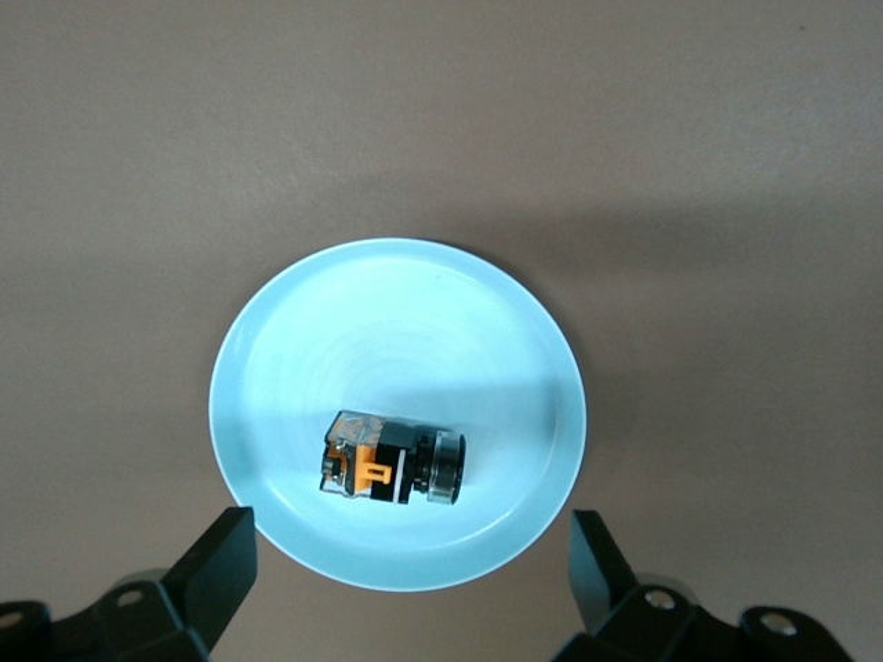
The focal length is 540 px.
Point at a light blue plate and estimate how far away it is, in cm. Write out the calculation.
Position in the image: (411, 330)
Endpoints: (210, 415), (585, 415)
Size in the image = 585 - 210 = 375 px
True size: about 18.6 cm
Distance = focal length * true size / size in the image = 540 * 18.6 / 375 = 26.8 cm
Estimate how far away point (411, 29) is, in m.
0.239
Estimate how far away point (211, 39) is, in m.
0.242
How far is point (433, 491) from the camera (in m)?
0.253
